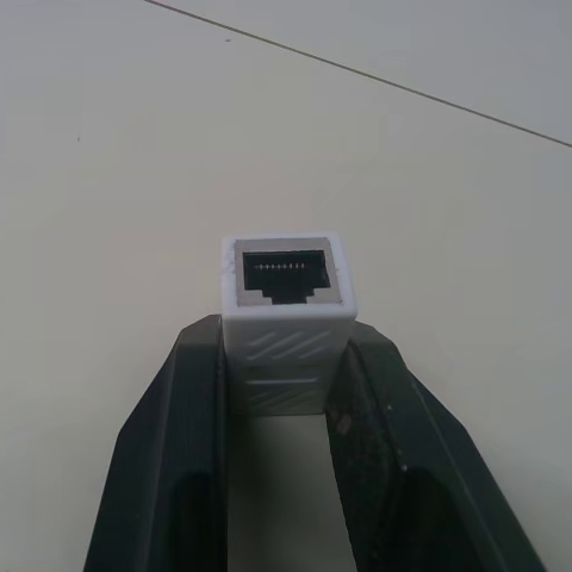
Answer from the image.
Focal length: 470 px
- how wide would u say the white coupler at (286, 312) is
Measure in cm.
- That'd be about 2.0 cm.
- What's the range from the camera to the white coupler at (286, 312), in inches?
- 2.8 in, roughly.
